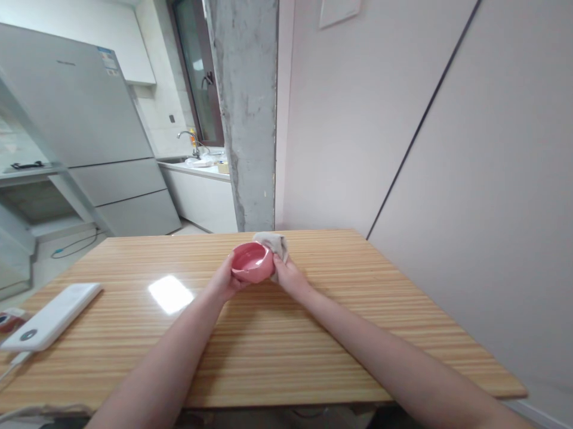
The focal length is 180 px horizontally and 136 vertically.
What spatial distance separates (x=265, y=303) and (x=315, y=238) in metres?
0.306

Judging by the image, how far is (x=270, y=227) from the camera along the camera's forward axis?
0.883 m

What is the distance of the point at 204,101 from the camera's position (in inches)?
64.16

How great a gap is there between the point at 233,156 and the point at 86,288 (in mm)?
723

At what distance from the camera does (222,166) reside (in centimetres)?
105.2

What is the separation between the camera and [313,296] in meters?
0.338

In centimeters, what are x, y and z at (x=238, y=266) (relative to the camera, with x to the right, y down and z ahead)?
(-11.6, 16.2, 42.5)

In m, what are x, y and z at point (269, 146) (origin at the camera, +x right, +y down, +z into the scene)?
(-0.062, -0.310, 0.633)

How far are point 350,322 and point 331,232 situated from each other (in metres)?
0.386

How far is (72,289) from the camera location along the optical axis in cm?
33.2

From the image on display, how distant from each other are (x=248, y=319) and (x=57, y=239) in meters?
2.635

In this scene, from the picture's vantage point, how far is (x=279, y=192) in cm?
79.7

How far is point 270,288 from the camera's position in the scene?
1.405 feet

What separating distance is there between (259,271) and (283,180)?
51.7 cm

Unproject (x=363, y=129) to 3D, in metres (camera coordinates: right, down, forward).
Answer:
(0.241, -0.363, 0.642)

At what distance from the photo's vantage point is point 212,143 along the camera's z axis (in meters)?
1.899

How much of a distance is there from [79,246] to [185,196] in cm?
127.7

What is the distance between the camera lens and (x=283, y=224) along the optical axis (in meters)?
0.919
